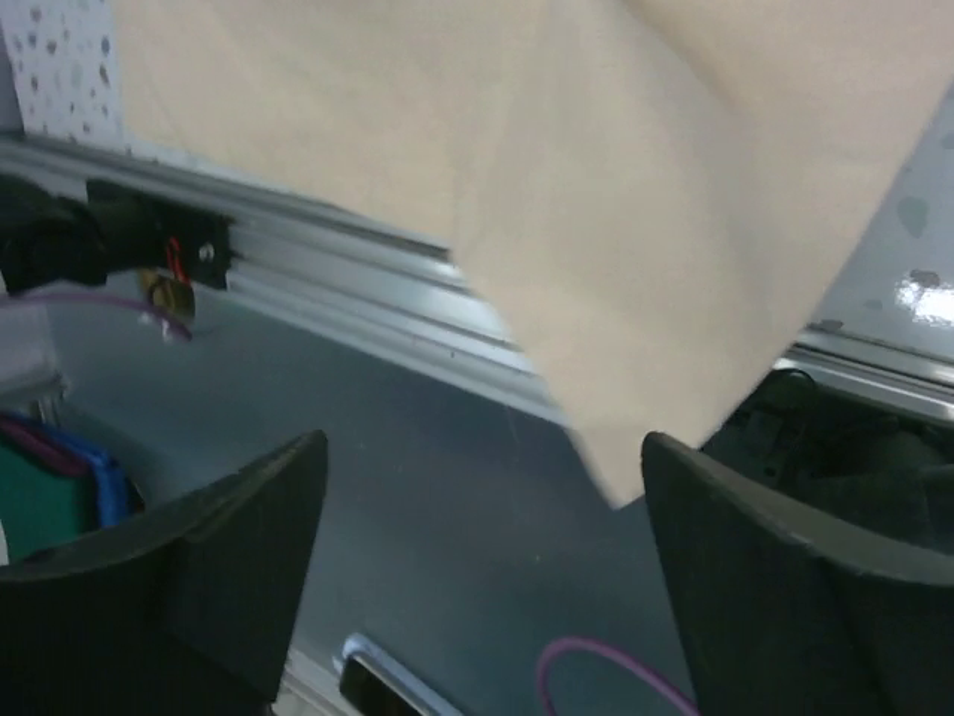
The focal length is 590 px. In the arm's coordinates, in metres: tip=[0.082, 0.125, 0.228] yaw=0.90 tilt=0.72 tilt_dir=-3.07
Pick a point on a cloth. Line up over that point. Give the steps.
Cloth: pixel (650, 178)
Going straight down, the gripper lands at: (687, 277)
Error right in the picture ≈ -0.026 m
Error up in the picture ≈ 0.052 m
Picture right, in the arm's axes = (cos(yaw), sin(yaw)) = (cos(0.90), sin(0.90)) = (0.622, 0.783)
Picture up, in the arm's axes = (-sin(yaw), cos(yaw)) = (-0.783, 0.622)
Move = error right × picture right + error up × picture up = -0.026 × (0.622, 0.783) + 0.052 × (-0.783, 0.622) = (-0.057, 0.012) m
New position = tip + move = (0.082, 0.125) + (-0.057, 0.012) = (0.025, 0.137) m
Length of the move = √((-0.057)² + 0.012²) = 0.058 m
Lined up before moving (within 0.02 m)? 0.058 ≥ 0.02, so no
